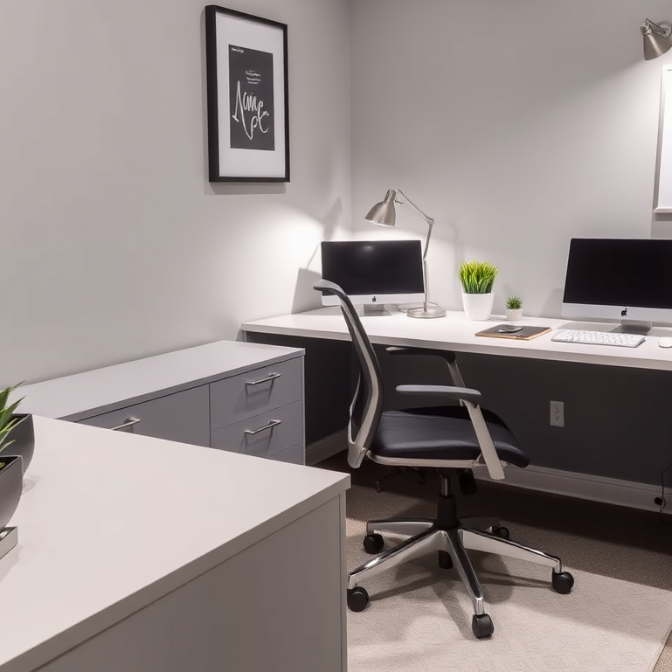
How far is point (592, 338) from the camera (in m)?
2.88
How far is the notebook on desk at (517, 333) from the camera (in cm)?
310.7
